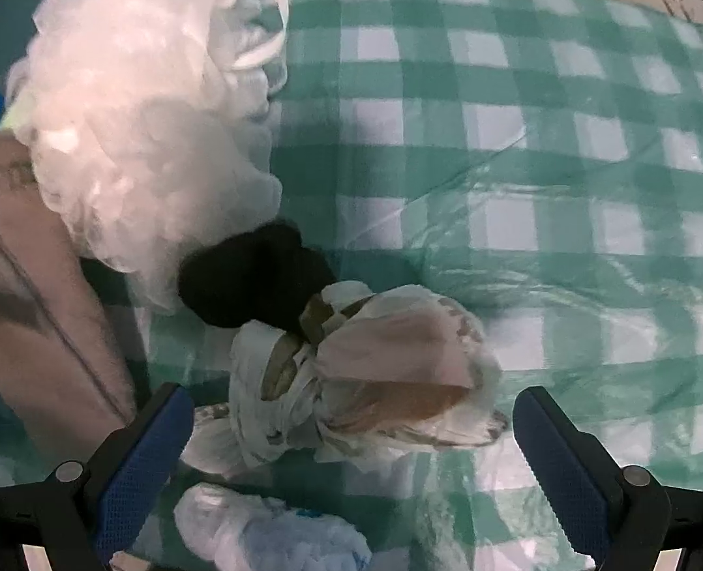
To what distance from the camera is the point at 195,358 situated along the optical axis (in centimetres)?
19.2

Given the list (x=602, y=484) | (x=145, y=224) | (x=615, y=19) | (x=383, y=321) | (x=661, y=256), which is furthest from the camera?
(x=615, y=19)

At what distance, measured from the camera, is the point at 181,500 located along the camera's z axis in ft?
0.543

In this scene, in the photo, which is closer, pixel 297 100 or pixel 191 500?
pixel 191 500

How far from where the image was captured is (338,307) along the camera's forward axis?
136mm

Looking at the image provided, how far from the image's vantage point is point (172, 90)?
12.1cm

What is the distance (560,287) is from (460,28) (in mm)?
168

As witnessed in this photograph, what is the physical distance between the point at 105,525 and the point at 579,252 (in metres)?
0.217

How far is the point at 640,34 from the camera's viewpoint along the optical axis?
7.70 inches

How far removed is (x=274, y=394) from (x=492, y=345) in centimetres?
10.4

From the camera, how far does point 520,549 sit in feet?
0.530

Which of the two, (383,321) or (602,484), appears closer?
(602,484)

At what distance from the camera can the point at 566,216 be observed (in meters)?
0.186

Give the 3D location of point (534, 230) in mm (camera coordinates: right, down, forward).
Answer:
(92, -28, 187)

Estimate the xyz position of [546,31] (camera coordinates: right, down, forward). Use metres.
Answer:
(0.128, -0.167, 0.203)

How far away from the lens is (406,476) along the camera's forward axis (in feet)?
0.571

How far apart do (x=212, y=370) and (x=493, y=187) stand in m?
0.170

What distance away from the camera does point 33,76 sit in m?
0.108

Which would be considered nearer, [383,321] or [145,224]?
[383,321]

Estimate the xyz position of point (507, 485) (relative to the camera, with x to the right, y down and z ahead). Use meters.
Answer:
(0.076, 0.098, 0.169)

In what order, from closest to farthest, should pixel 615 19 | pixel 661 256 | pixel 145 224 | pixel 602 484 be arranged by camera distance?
1. pixel 602 484
2. pixel 145 224
3. pixel 661 256
4. pixel 615 19

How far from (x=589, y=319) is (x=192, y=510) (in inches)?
8.52

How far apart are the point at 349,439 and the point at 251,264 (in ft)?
0.257
